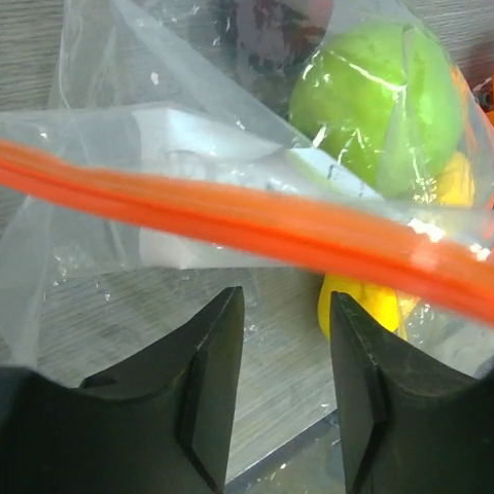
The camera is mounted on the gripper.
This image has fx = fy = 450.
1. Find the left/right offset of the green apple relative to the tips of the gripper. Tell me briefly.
Around 40 millimetres to the right.
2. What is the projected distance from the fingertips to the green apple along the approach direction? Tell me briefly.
Something like 91 millimetres.
